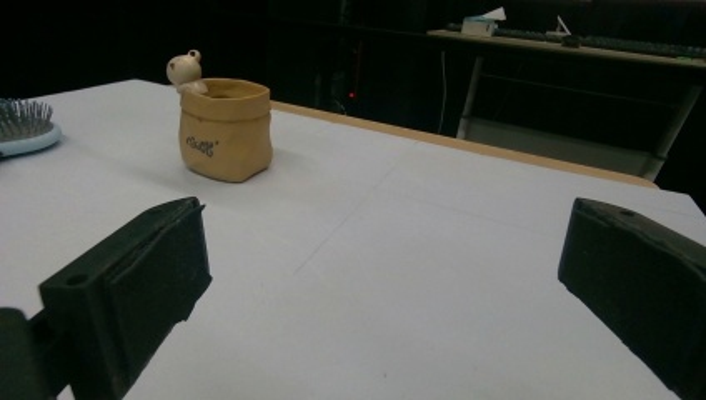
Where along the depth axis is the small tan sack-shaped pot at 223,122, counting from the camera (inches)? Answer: Somewhere near 11.8 inches.
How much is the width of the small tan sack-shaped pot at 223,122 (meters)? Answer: Close to 0.077 meters.
